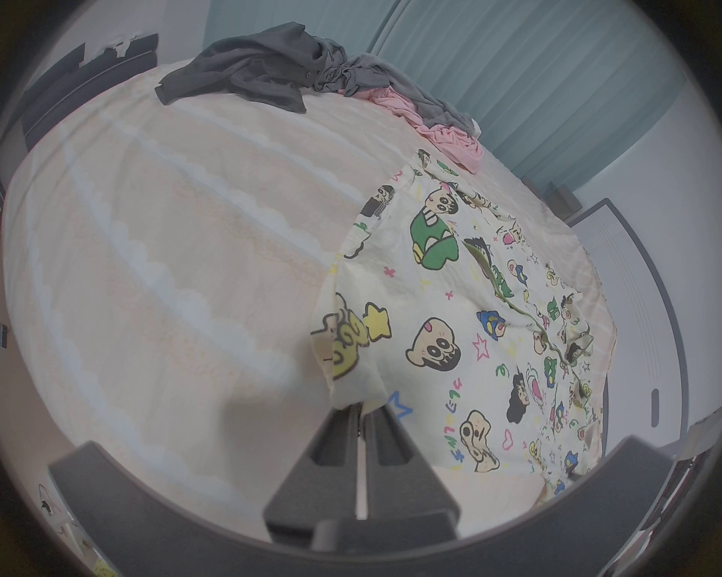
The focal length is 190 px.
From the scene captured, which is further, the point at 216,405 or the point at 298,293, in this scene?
the point at 298,293

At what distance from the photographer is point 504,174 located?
0.634 m

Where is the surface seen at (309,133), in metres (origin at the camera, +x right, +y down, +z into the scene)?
(-0.058, -0.180, 0.186)

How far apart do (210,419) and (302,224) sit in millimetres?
130

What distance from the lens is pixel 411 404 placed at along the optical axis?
99 mm

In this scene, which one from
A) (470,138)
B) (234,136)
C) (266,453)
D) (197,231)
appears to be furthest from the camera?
(470,138)

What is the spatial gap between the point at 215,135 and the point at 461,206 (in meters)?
0.301

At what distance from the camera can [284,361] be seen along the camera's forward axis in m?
0.094

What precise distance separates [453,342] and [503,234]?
26.3 cm

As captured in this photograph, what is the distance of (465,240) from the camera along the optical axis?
17.7 centimetres

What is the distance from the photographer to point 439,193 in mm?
216

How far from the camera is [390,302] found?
0.122m

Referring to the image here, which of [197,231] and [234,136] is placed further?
[234,136]

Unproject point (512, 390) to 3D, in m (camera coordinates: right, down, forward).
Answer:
(0.142, 0.095, 0.138)

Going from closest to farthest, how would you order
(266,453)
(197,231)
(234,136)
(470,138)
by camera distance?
1. (266,453)
2. (197,231)
3. (234,136)
4. (470,138)

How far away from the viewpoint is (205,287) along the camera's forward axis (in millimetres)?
90

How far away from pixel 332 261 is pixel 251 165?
11.4 cm

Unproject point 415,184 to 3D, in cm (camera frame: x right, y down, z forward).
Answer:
(6.5, -12.2, 20.6)

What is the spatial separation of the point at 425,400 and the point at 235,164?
0.226 m

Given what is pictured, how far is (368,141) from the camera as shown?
22.8cm

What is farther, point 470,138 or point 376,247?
point 470,138

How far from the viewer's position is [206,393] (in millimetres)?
72

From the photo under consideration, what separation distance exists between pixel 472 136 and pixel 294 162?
430mm
